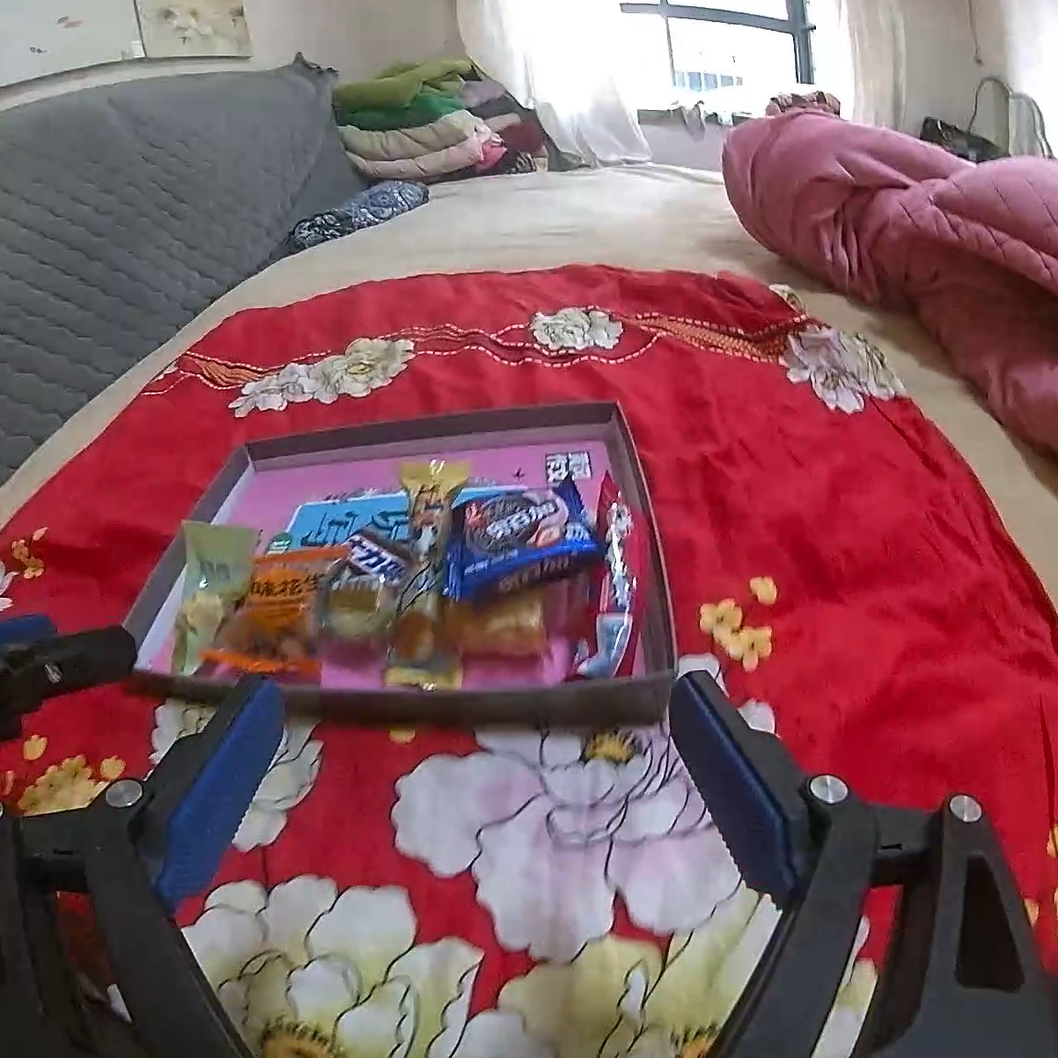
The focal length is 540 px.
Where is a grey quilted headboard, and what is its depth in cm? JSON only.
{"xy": [68, 257], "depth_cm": 60.8}
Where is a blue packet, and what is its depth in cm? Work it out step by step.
Location: (512, 539)
Edge pixels: (447, 556), (589, 522)
Apparent size = √((589 − 447)² + (556 − 522)²) = 146 px
Physical size ≈ 6.8 cm
Distance from the camera = focal length × physical size ÷ apparent size = 540 × 6.8 ÷ 146 = 25.2 cm
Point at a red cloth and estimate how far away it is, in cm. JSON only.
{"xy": [918, 674], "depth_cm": 19.6}
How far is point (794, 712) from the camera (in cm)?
19.9
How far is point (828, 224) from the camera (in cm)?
51.0
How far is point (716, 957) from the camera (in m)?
0.132
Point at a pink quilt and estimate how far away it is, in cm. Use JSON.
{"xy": [835, 194], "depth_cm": 48.3}
